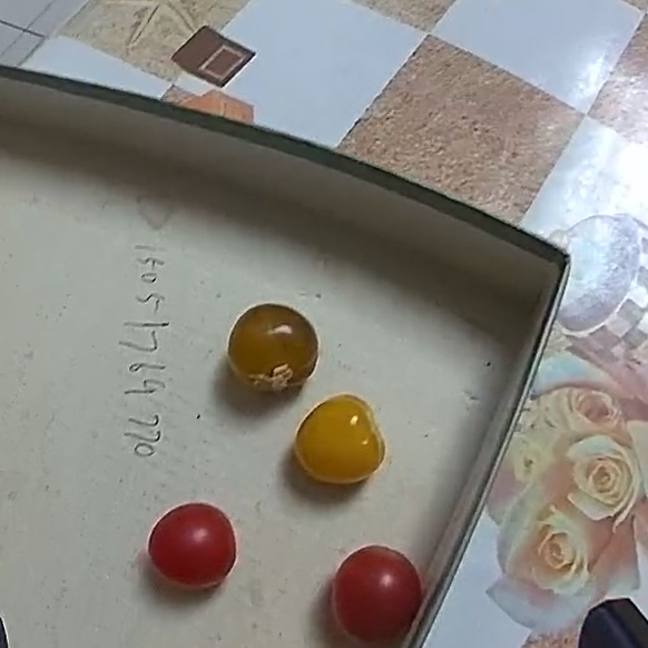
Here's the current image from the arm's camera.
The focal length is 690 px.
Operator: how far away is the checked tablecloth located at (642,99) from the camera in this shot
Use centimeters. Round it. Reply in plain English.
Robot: The depth of the checked tablecloth located at (642,99) is 20 cm.
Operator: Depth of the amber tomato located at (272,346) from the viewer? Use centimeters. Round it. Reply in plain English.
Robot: Measured from the camera, the amber tomato located at (272,346) is 17 cm away.
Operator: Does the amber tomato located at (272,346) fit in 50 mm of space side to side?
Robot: yes
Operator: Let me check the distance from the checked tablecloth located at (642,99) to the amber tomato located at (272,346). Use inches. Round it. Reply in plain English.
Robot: Going straight from the checked tablecloth located at (642,99) to the amber tomato located at (272,346) covers 6 in.
